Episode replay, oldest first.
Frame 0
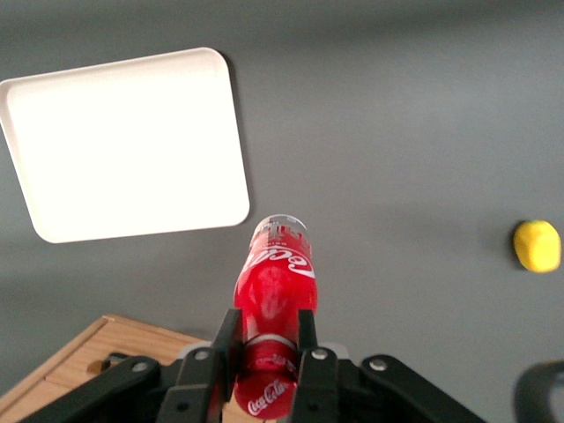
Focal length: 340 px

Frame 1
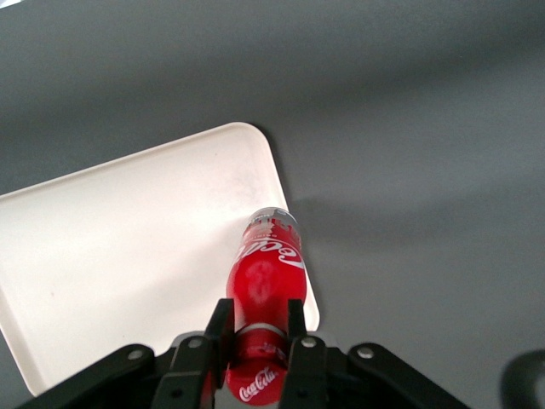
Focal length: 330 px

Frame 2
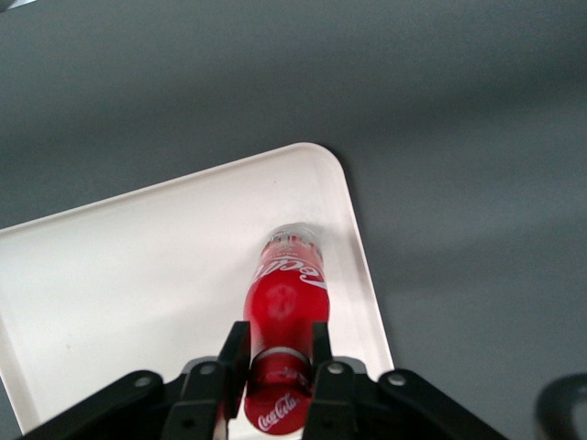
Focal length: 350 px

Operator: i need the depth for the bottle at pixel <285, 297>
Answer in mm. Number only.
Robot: 187
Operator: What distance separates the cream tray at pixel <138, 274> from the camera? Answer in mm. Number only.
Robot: 332
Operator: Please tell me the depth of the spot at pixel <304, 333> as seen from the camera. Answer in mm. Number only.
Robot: 170
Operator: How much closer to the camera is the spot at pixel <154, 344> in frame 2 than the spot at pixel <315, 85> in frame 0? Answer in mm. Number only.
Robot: 150
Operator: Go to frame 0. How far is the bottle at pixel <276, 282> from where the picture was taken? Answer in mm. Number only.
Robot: 188
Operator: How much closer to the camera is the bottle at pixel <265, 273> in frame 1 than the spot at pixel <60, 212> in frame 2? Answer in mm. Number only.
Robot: 141
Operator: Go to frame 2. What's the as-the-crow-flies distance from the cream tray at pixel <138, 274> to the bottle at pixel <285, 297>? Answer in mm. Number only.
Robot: 204
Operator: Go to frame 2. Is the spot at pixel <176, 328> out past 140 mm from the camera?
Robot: yes
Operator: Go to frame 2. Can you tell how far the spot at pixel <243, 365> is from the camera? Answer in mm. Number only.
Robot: 136
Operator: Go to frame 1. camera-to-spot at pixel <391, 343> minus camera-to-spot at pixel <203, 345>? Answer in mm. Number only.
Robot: 290
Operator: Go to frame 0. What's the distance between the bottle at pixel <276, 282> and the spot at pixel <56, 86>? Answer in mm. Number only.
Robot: 532
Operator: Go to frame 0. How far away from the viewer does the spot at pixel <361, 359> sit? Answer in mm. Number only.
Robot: 596
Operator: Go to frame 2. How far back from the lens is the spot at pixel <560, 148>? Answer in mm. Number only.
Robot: 294
